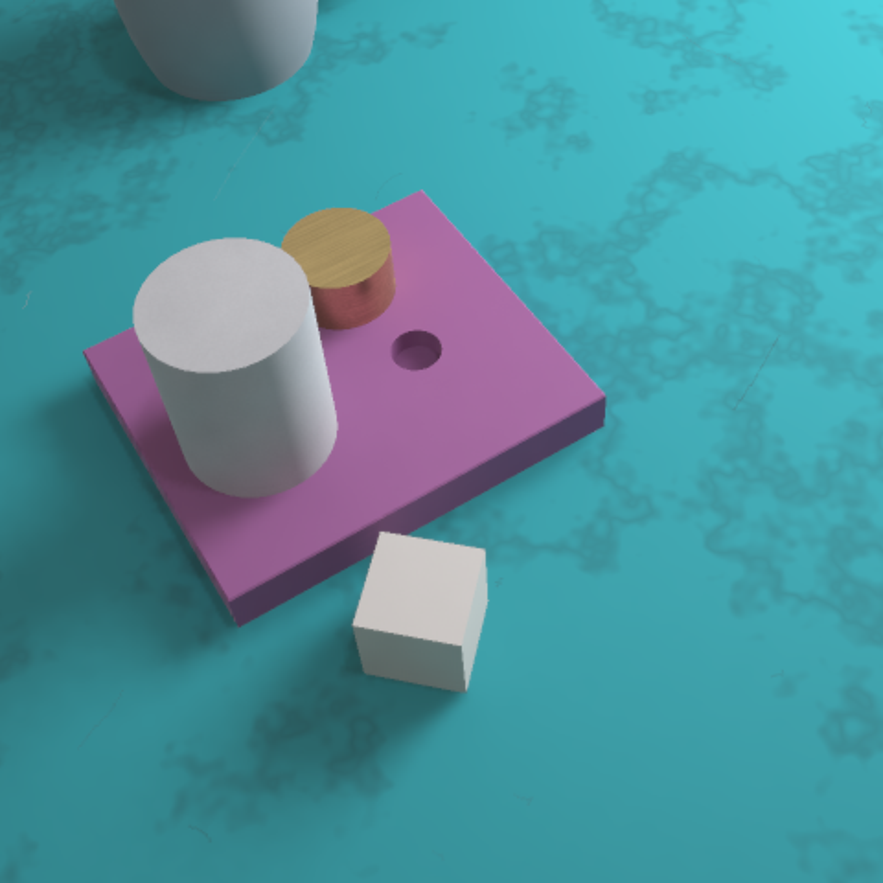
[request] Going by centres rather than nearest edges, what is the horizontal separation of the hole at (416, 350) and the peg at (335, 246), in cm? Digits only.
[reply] 3.3
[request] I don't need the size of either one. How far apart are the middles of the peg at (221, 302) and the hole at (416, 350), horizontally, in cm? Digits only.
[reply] 5.1
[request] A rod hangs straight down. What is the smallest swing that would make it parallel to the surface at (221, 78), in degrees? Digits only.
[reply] 12
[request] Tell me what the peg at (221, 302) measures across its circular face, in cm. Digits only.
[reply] 4.3
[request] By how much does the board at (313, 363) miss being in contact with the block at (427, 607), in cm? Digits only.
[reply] 1.0
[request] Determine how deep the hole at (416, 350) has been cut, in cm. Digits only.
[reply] 0.7
